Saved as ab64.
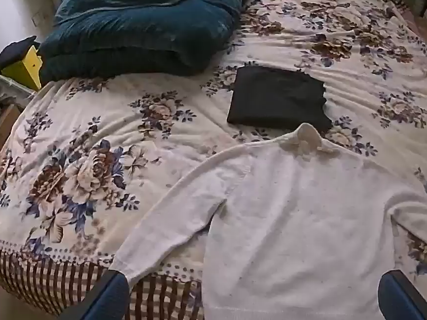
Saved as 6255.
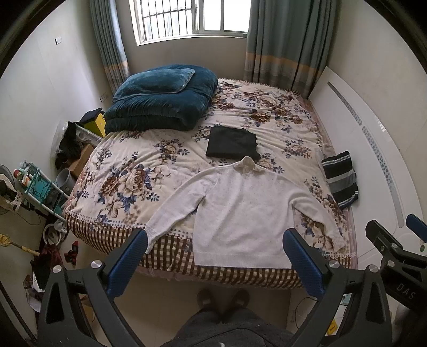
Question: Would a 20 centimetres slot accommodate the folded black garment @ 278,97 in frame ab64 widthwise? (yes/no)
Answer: No

